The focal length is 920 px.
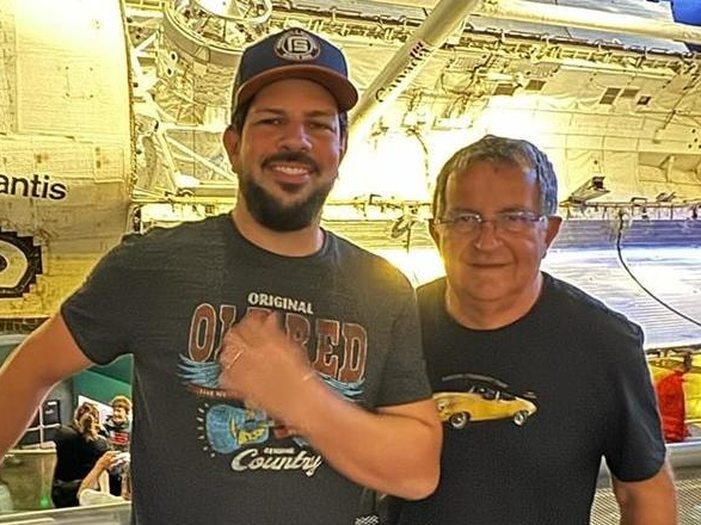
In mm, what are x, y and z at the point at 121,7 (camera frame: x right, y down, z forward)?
(-804, -894, 3237)

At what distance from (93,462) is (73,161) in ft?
5.16

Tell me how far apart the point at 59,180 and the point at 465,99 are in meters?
3.55

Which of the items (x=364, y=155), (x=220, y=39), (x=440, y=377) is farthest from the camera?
(x=364, y=155)

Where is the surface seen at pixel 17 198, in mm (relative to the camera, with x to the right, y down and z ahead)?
(-1108, -213, 3074)

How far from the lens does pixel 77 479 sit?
398 cm

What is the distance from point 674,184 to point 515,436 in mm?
6524

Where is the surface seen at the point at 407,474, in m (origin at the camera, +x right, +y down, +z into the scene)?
(0.07, 0.24, 1.05)

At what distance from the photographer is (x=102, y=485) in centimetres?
358

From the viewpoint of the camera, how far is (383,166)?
611 centimetres

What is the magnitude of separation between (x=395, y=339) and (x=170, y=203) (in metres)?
2.85

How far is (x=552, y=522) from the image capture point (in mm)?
1258

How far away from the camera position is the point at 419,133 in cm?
613

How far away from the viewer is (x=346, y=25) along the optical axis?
5.20 metres

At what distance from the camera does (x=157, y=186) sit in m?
4.08

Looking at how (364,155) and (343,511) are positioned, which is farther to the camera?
(364,155)

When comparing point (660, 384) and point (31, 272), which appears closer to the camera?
point (31, 272)

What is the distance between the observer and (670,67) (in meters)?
6.57

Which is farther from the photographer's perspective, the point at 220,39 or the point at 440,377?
the point at 220,39

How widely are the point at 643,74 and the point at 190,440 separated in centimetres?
611

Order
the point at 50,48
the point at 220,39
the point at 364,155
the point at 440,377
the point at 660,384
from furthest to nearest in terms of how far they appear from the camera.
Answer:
the point at 364,155, the point at 660,384, the point at 220,39, the point at 50,48, the point at 440,377

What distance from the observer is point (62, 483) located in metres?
3.94

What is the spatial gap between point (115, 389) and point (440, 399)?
4.84 m
